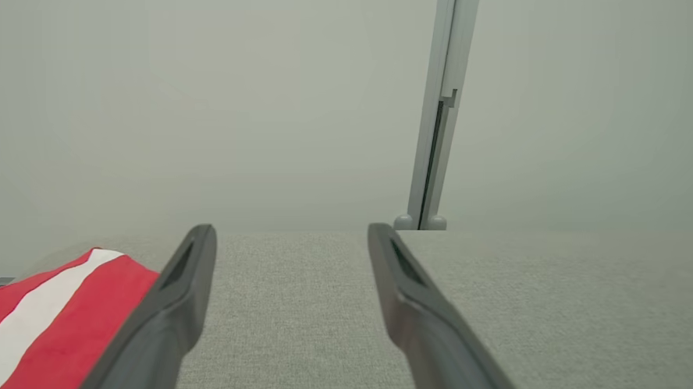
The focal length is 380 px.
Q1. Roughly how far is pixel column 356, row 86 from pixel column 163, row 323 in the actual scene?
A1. 70.1 centimeters

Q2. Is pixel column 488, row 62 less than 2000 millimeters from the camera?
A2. yes

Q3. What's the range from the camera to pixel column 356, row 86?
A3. 72.9 centimeters

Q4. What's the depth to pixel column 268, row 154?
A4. 75.6 centimeters

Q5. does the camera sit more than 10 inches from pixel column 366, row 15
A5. yes

